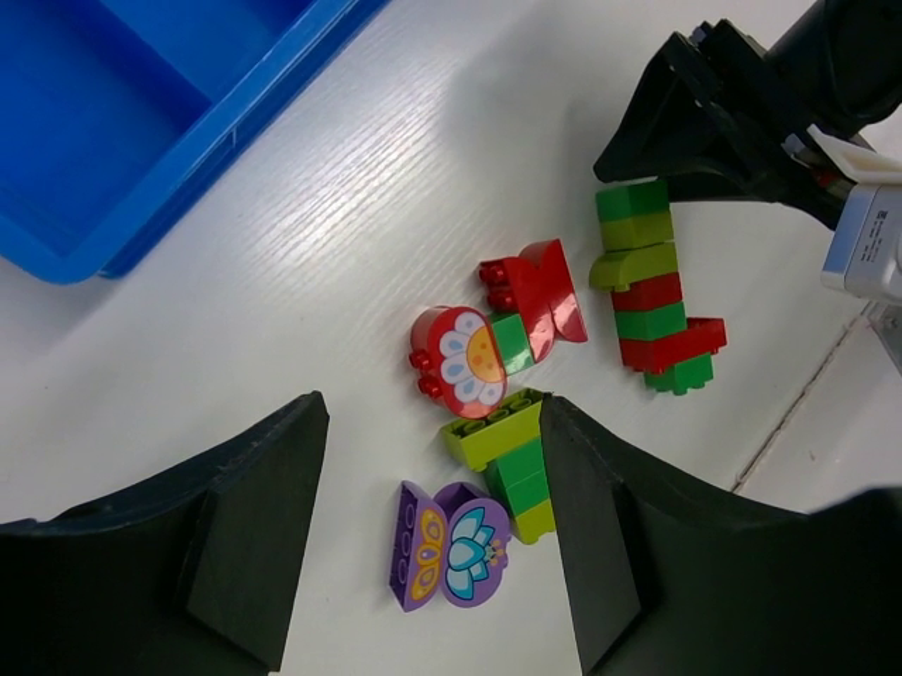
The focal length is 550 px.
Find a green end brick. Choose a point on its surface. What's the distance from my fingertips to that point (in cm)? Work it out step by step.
Where the fingertips would meet: at (431, 407), depth ≈ 14.9 cm
Green end brick: at (622, 203), depth ≈ 34.1 cm
Ahead = object depth - fingertip depth = 34.1 - 14.9 = 19.2 cm
Right of the fingertips ≈ 11.0 cm
Down from the fingertips ≈ -10.2 cm
Distance = sqrt(ahead^2 + right^2 + down^2) = sqrt(19.2^2 + 11.0^2 + (-10.2)^2) = 24.4 cm
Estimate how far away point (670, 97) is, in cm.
28.0
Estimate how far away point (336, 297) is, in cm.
30.3
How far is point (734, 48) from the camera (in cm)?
25.5
